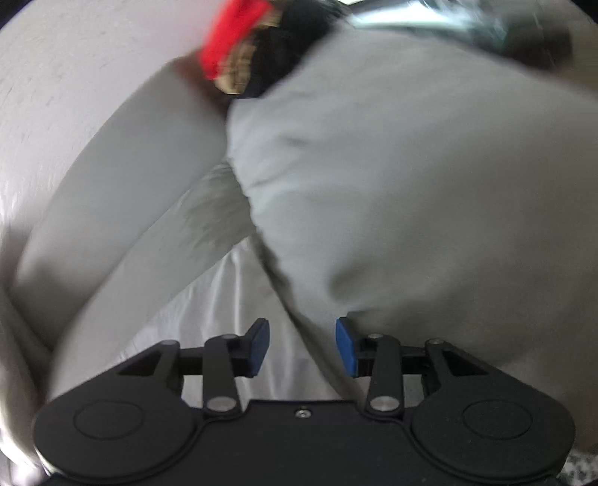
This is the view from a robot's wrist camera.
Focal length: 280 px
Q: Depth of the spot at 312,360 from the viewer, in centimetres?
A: 17.3 cm
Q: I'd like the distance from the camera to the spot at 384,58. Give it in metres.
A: 0.205 m
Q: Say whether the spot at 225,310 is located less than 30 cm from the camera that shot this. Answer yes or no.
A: yes
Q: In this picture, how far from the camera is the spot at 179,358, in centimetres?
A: 8.3 cm
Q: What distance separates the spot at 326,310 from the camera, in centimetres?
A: 17.5 cm
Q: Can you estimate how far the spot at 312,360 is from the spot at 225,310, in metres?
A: 0.100 m
